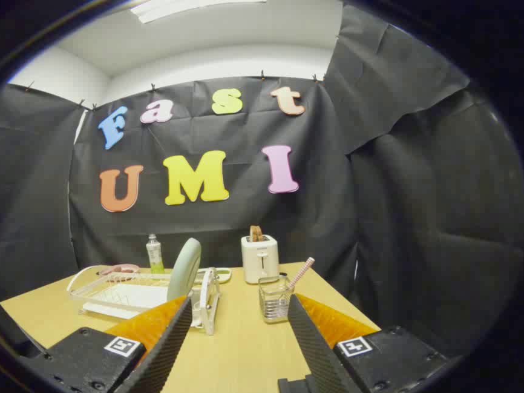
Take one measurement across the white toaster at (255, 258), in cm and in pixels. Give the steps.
Actual size ≈ 12.2 cm
Edges: (243, 260), (277, 257)
Size in pixels = sqrt((277 - 243)^2 + (260 - 257)^2) = 34 px
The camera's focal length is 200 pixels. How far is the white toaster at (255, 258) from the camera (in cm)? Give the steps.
Depth = focal length * actual size / size in pixels = 200 * 12.2 / 34 = 71.8 cm
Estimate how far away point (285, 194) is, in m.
1.023
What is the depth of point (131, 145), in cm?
95.9
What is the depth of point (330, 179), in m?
1.005
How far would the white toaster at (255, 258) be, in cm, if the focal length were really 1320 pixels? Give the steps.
Depth = focal length * actual size / size in pixels = 1320 * 12.2 / 34 = 473.6 cm
